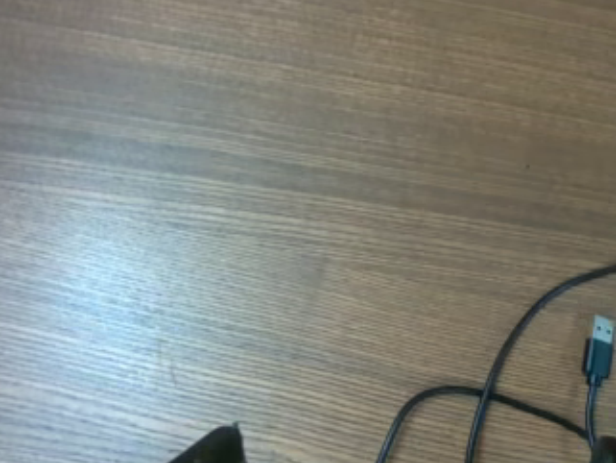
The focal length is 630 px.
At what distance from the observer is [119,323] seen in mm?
313

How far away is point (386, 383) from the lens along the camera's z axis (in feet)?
0.966

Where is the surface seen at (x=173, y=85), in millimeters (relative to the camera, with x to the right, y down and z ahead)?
(-68, -76, 346)

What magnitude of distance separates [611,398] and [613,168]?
122 mm

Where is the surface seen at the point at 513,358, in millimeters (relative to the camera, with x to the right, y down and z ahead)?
(101, 62, 292)

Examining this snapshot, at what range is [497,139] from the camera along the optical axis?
1.063ft

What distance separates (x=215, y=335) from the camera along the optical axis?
1.009ft

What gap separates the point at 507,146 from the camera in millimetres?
322

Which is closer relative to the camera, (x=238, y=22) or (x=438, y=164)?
(x=438, y=164)

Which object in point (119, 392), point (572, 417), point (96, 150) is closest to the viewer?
point (572, 417)

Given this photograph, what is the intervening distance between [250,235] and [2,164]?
127 millimetres

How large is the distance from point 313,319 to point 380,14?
17.5cm

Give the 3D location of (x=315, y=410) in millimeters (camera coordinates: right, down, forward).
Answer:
(5, 84, 294)

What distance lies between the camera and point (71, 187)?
1.095 ft

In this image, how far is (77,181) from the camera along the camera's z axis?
0.335 m

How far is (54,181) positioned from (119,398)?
11.3 cm

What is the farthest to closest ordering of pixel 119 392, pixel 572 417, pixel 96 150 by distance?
pixel 96 150, pixel 119 392, pixel 572 417

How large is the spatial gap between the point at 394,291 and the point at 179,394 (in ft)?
0.364

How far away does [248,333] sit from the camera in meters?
0.307

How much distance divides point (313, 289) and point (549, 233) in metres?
0.124

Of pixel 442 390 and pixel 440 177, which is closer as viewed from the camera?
pixel 442 390

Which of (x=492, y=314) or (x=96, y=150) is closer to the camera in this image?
(x=492, y=314)

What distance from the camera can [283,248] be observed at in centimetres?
31.7
